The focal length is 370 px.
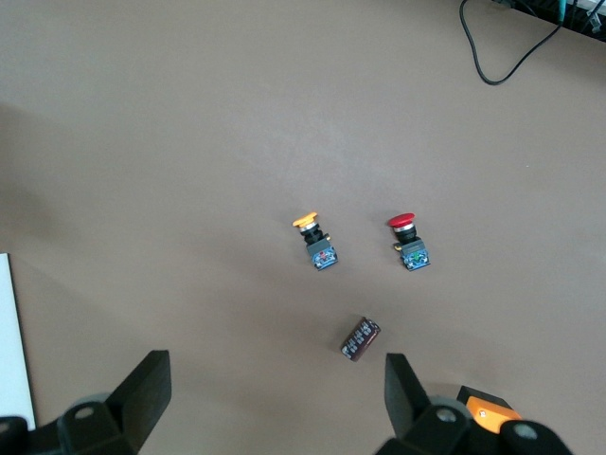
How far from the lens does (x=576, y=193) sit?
0.532 m

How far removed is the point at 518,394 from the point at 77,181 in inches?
29.74

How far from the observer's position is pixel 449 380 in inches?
22.10

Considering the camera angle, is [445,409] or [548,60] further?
[548,60]

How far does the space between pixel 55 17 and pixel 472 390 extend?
2.759 ft

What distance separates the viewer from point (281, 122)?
1.774ft

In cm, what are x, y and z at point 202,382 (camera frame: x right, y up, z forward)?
(-16.4, -24.3, 57.7)

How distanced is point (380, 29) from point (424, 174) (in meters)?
0.219

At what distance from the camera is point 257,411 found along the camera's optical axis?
577 mm

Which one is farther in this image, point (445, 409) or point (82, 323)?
point (82, 323)

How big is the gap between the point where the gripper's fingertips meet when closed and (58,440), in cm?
8.6

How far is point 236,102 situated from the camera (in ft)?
1.775

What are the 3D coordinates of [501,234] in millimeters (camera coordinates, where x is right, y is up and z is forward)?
(291, -8, 541)

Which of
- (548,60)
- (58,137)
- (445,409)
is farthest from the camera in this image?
(58,137)

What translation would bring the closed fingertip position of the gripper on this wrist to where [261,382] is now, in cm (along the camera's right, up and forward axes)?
(-5.8, -18.1, 41.0)

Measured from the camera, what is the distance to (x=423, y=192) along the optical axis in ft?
1.775

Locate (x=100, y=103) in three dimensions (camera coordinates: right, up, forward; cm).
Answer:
(-30.9, 18.9, 54.9)

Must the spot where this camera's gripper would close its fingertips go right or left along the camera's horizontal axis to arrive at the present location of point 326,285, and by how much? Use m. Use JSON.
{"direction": "right", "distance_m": 0.042}

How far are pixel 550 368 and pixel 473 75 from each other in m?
0.454

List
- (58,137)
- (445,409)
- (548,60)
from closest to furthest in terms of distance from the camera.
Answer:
(445,409)
(548,60)
(58,137)

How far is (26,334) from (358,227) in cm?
55.6

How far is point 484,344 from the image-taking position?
0.555 meters

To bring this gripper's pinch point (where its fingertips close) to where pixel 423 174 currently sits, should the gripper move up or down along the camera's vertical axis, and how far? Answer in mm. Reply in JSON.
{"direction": "up", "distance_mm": 139}

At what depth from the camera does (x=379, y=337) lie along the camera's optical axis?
1.840 ft

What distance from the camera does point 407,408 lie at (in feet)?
0.378

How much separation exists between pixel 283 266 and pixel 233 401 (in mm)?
231

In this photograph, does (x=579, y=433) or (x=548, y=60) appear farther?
(x=579, y=433)
